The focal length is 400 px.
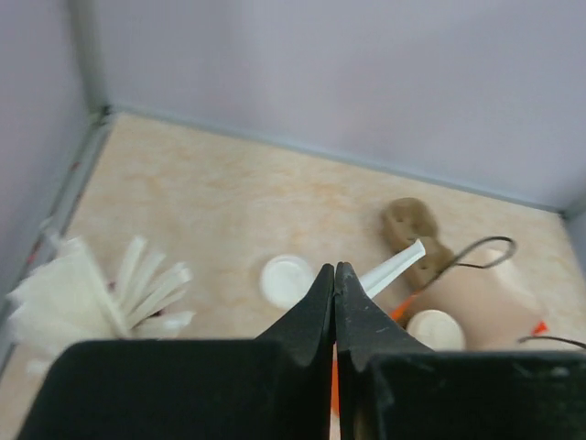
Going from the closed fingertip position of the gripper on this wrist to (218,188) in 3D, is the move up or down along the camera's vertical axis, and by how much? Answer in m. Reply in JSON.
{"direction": "up", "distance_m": 0.080}

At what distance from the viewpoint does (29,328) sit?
37.3cm

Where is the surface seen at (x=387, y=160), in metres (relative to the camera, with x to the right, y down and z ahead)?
(0.227, -0.141, 0.926)

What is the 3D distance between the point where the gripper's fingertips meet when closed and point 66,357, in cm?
11.9

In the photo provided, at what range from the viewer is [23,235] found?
0.654 m

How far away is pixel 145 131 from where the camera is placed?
0.806 meters

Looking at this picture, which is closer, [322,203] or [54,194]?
[54,194]

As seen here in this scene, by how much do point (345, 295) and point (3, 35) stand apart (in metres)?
0.596

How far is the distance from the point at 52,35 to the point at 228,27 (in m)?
0.261

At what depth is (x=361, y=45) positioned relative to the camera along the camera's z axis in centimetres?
69.7

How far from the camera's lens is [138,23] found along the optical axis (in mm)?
693

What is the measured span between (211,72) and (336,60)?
0.237m

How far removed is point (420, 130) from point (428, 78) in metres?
0.133

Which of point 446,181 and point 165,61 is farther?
point 446,181

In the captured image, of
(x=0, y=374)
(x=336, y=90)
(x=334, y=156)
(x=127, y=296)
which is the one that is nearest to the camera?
(x=127, y=296)

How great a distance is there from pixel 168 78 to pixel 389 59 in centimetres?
41.8

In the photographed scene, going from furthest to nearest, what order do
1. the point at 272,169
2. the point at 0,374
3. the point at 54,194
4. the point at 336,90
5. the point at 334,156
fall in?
the point at 334,156 > the point at 272,169 > the point at 336,90 > the point at 54,194 > the point at 0,374

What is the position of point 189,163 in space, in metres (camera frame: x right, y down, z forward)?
(-0.196, -0.109, 0.790)

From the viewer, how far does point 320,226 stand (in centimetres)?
78.4

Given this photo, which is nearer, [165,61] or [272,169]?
[165,61]

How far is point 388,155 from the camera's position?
911 mm

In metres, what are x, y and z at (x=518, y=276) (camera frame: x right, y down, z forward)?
(0.305, 0.076, 0.503)

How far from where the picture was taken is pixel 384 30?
67.0cm

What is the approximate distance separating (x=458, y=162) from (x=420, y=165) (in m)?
0.091

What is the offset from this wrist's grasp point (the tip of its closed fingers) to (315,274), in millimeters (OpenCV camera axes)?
(26, 80, 573)

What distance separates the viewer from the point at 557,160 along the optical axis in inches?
35.27

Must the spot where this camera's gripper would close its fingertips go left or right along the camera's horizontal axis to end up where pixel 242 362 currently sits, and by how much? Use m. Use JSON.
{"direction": "left", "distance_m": 0.021}
